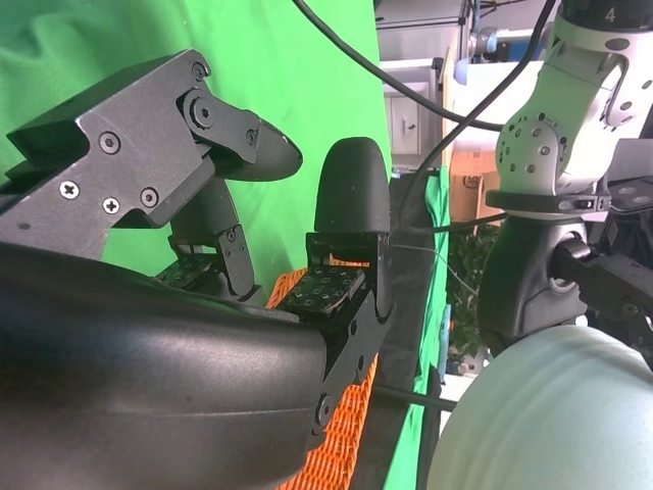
Q1. What's the distance from my viewpoint to the spot at (500, 331)? I need it in cm. Tell me briefly.
A1. Looks like 25.0 centimeters.

Q2. What's the camera-distance offset of the spot at (620, 227) beyond the spot at (608, 19)? I need it in cm. Tell me briefly.
A2. About 512.2 centimeters.

Q3. How much distance separates the camera from the spot at (511, 328)? I need it in cm. Tell me briefly.
A3. Somewhere near 24.3 centimeters.

Q4. What's the camera depth reading for the spot at (410, 344)? I need it in cm. Tell me briefly.
A4. The spot at (410, 344) sits about 98.0 centimeters away.

Q5. camera to the spot at (482, 41) distance pls
I need it in cm. Tell me briefly.
A5. Looks like 261.2 centimeters.

